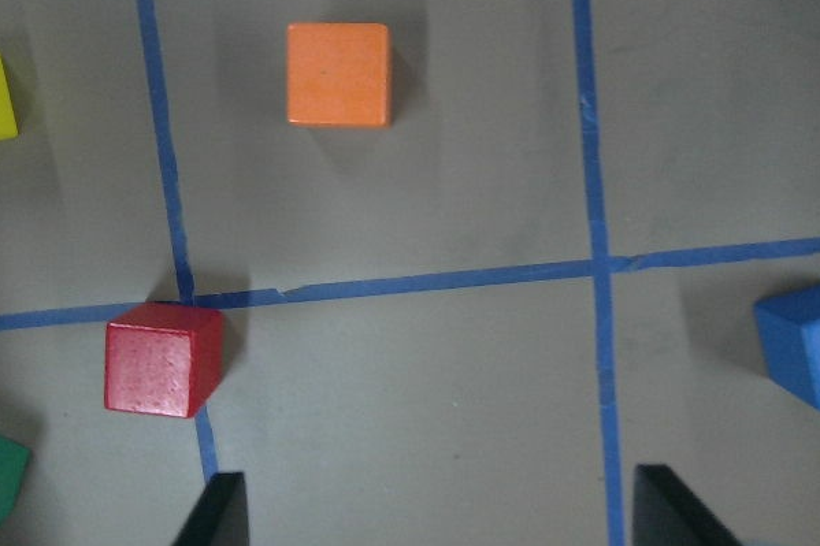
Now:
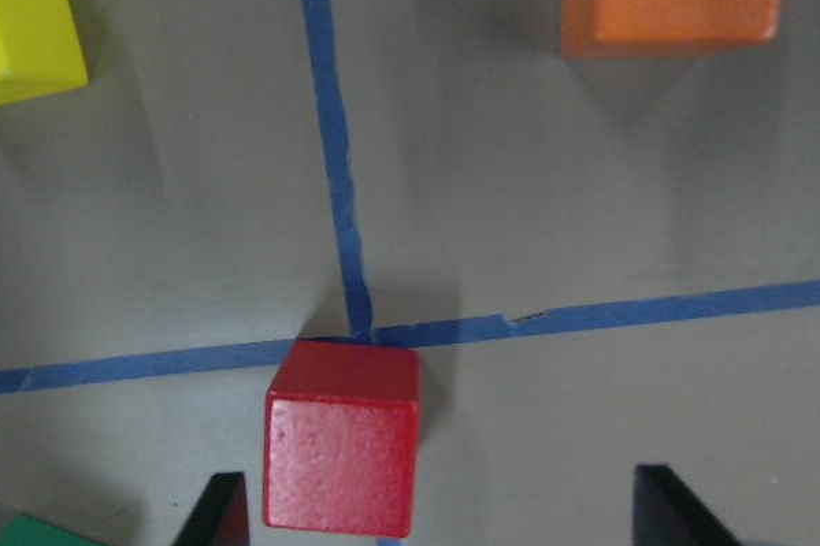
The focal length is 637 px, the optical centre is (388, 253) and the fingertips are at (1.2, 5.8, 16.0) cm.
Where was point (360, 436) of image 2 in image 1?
[164, 352]
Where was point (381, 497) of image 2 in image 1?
[177, 390]
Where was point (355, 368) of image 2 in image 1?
[168, 314]
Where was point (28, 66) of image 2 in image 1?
out of view
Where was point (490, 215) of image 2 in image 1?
[266, 225]
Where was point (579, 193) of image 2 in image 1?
[318, 212]
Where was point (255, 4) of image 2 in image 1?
[120, 89]
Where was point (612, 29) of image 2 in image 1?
[297, 117]
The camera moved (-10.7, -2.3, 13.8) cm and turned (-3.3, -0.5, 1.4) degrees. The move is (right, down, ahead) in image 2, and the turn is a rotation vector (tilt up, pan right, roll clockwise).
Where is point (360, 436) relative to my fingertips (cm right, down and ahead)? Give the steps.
In image 1: (164, 352)
Lens distortion: small
Corrected for the turn = (164, 352) rotated by (3.3, 0.5, -1.4) degrees = (174, 320)
Shift in x = 174 - 360 = -186 px
Pixels from centre = 174 - 388 = -214 px
Depth = (focal length * move right - pixels from centre * move ahead) / shift = (637 * (-10.7) - (-214) * 13.8) / (-186) = (-6815.9 - (-2953.2)) / (-186) = -3862.7 / (-186) = 20.8 cm
Right of the camera = (x - centre x) * depth / focal length = (360 - 388) * 20.8 / 637 = -0.9 cm
Down from the camera = (y - centre y) * depth / focal length = (436 - 253) * 20.8 / 637 = 6.0 cm
Offset = (right, down, depth) - fingertips = (-0.9, 6.0, 20.8) - (1.2, 5.8, 16.0) = (-2.1, 0.2, 4.8) cm
Is that point where the fingertips would close? no
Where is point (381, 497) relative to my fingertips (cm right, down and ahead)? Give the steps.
In image 1: (177, 390)
Lens distortion: small
Corrected for the turn = (177, 390) rotated by (3.3, 0.5, -1.4) degrees = (188, 357)
Shift in x = 188 - 381 = -193 px
Pixels from centre = 188 - 388 = -200 px
Depth = (focal length * move right - pixels from centre * move ahead) / shift = (637 * (-10.7) - (-200) * 13.8) / (-193) = (-6815.9 - (-2760)) / (-193) = -4055.9 / (-193) = 21.0 cm
Right of the camera = (x - centre x) * depth / focal length = (381 - 388) * 21.0 / 637 = -0.2 cm
Down from the camera = (y - centre y) * depth / focal length = (497 - 253) * 21.0 / 637 = 8.0 cm
Offset = (right, down, depth) - fingertips = (-0.2, 8.0, 21.0) - (1.2, 5.8, 16.0) = (-1.4, 2.2, 5.0) cm
Is that point where the fingertips would close? no
